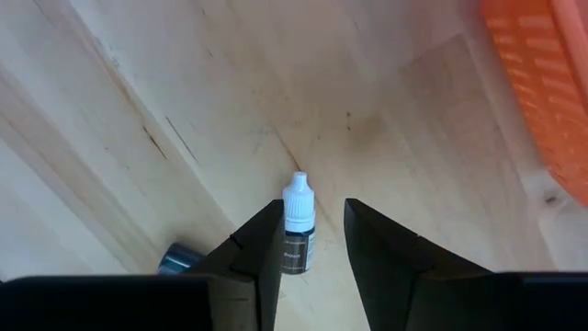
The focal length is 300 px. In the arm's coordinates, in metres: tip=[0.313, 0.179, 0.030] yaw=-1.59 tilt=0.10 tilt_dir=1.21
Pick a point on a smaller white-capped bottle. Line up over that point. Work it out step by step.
Smaller white-capped bottle: pixel (297, 194)
Where the gripper would land: (322, 176)
Gap right in the picture ≈ -0.011 m
Gap up in the picture ≈ -0.004 m
Picture right, in the arm's axes = (cos(yaw), sin(yaw)) = (cos(-1.59), sin(-1.59)) = (-0.019, -1.000)
Picture up, in the arm's axes = (-sin(yaw), cos(yaw)) = (1.000, -0.019)
Move = gap right · picture right + gap up · picture up = -0.011 · (-0.019, -1.000) + (-0.004) · (1.000, -0.019) = (-0.004, 0.011) m
Goal = tip + move = (0.313, 0.179) + (-0.004, 0.011) = (0.309, 0.190) m
Distance to move = √((-0.004)² + 0.011²) = 0.012 m
Lined up before the move (within 0.02 m)? 0.012 < 0.02, so yes
